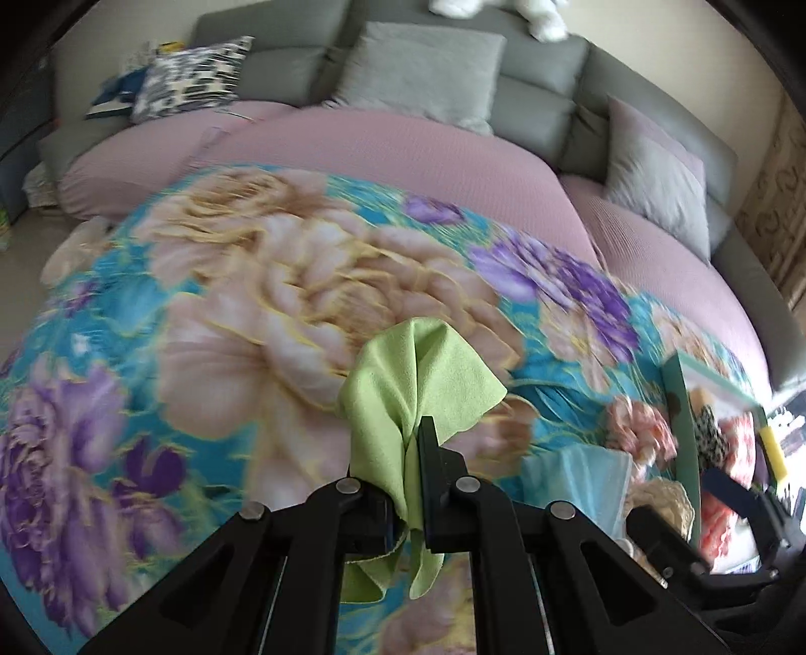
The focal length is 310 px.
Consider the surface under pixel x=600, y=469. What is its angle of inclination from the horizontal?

17°

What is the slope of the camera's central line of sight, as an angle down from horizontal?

50°

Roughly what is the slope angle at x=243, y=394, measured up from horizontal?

0°

